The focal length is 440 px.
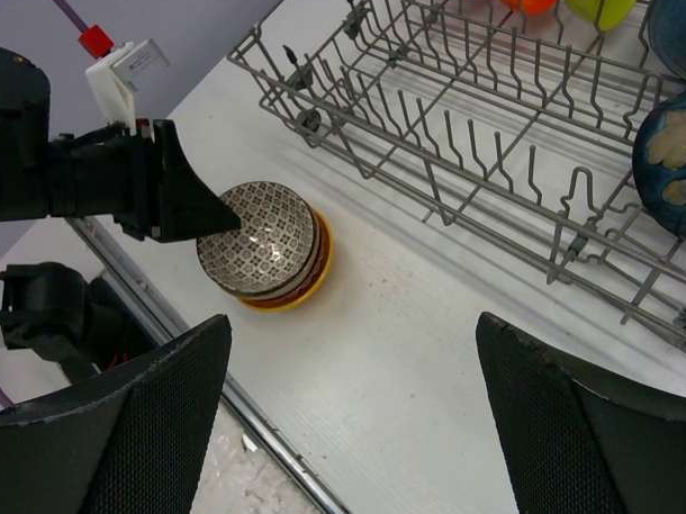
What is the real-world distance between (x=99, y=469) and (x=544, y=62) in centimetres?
56.3

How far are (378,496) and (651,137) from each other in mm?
366

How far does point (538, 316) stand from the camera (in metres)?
0.400

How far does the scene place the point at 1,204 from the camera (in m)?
0.307

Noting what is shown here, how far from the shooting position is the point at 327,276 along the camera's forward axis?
0.498 metres

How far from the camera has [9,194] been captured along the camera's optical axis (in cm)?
30.6

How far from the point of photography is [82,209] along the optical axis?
1.131 feet

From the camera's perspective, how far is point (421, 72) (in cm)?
55.5

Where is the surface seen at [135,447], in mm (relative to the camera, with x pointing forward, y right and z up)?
(86, -40, -37)

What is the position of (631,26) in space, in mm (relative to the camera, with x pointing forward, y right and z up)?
(474, 318, 254)

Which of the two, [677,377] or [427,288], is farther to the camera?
[427,288]

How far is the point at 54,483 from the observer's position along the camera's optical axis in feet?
0.209

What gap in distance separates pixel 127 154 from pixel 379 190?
271 mm

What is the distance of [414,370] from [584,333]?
0.156m

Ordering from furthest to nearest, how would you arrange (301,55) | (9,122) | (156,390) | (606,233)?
(301,55) > (606,233) > (9,122) > (156,390)

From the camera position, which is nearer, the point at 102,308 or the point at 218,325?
the point at 218,325

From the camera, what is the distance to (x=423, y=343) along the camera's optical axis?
429mm

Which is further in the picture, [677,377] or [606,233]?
[606,233]

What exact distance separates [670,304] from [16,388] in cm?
75.0

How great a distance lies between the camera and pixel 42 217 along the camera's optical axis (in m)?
0.334

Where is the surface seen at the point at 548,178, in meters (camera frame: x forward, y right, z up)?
(0.436, 0.206, 0.079)

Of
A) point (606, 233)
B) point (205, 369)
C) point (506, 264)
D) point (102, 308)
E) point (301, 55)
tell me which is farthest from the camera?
point (301, 55)

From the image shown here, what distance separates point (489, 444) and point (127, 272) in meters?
0.499
